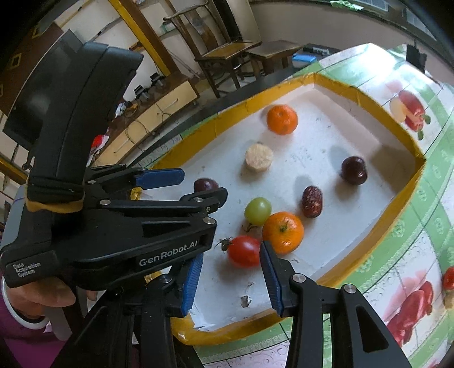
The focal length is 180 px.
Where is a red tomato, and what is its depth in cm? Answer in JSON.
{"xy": [243, 250], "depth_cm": 13.7}
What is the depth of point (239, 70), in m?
1.44
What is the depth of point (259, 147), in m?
0.18
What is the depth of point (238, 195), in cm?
18.6
